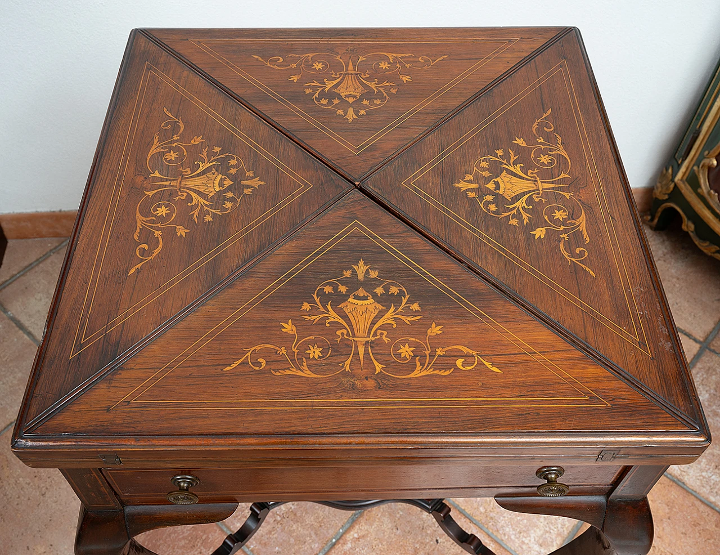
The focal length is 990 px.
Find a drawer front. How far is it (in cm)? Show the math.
Position in the image: (352, 480)
Endpoints: (115, 484), (619, 473)
Size in pixels = sqrt((619 - 115)^2 + (484 - 473)^2) = 504 px
Physical size ≈ 43.0 cm
Distance from the camera = focal length * physical size / size in pixels = 990 * 43.0 / 504 = 84.5 cm
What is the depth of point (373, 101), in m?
0.983
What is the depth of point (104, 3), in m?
1.158
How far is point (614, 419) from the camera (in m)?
0.771
